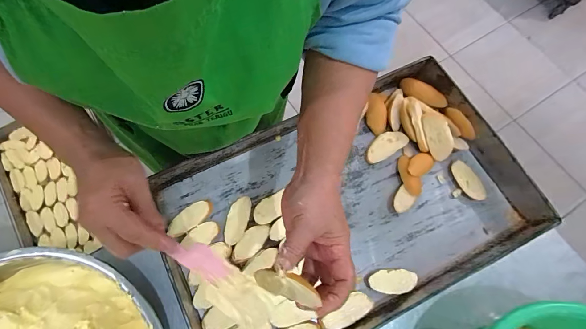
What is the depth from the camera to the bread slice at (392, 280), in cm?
49.9
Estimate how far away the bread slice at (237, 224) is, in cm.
53.3
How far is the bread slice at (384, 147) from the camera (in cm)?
58.6
